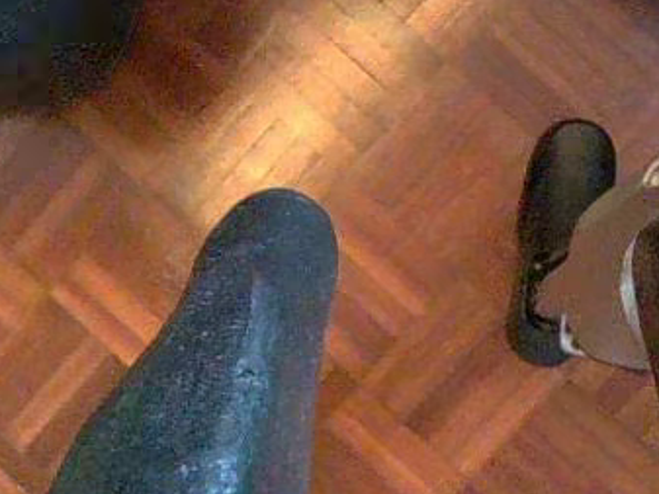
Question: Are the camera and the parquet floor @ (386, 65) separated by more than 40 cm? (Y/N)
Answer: Y

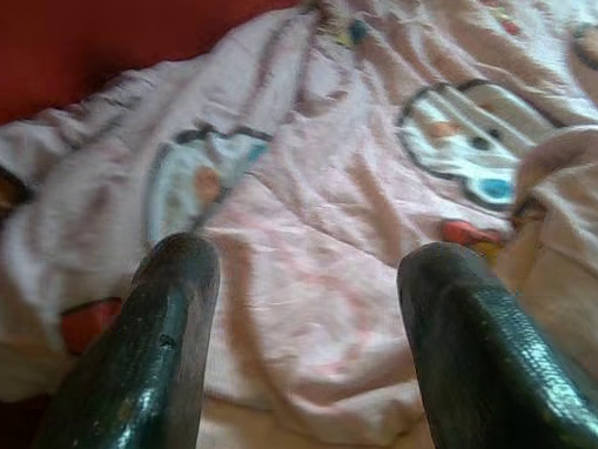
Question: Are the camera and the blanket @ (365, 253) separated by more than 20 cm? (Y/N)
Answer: Y

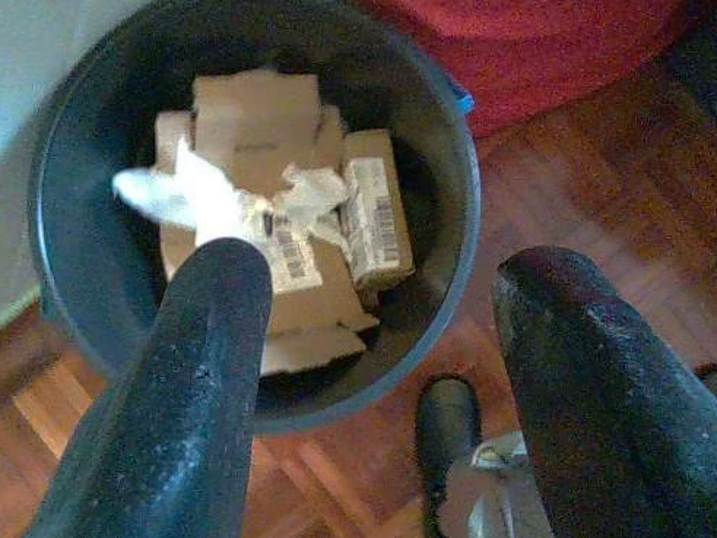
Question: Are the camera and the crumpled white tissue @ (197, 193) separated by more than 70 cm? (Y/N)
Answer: N

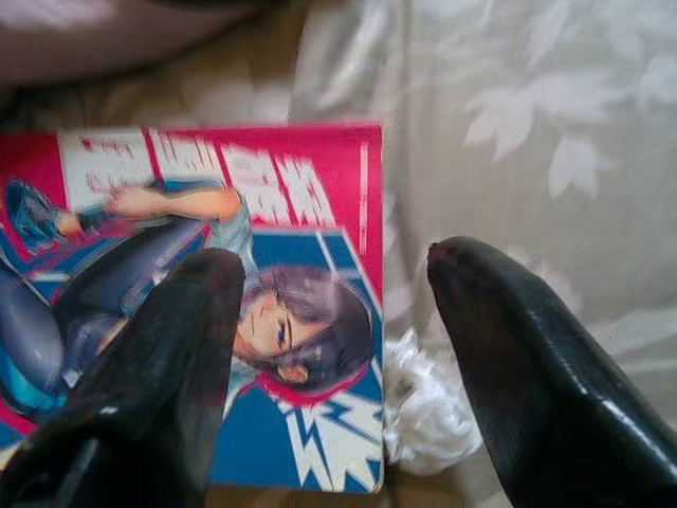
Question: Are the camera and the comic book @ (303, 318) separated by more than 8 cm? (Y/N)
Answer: Y

